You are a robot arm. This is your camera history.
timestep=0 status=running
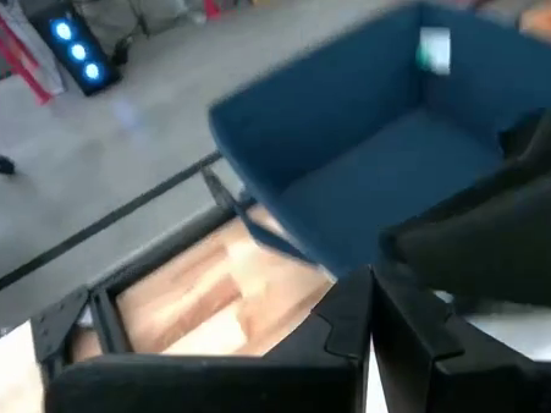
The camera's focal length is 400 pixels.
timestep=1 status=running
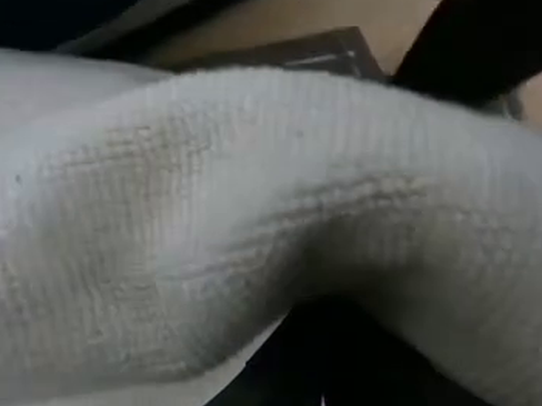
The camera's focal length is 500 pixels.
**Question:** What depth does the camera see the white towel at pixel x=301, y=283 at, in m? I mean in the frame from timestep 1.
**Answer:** 0.10

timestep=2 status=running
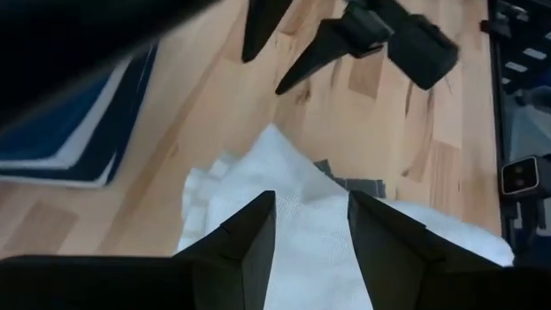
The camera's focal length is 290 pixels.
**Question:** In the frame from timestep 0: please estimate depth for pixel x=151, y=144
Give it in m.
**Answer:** 2.20

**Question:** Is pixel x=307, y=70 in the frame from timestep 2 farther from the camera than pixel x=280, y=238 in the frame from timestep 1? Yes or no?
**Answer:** Yes.

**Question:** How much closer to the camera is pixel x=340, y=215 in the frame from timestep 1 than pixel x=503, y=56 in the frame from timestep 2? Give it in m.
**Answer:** 0.56

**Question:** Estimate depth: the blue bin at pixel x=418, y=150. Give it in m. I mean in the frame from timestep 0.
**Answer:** 0.45

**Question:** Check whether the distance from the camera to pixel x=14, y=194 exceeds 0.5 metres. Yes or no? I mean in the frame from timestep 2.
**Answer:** No.

